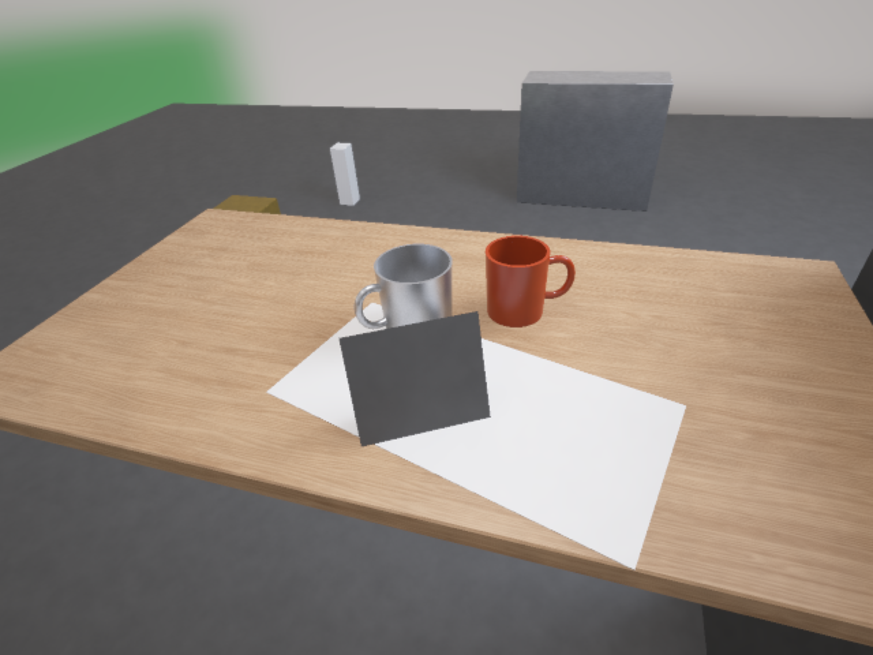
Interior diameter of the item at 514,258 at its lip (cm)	7
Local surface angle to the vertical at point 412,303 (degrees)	2
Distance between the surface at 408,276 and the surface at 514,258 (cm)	14
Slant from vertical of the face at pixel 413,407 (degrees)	21
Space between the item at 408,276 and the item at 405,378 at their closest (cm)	9
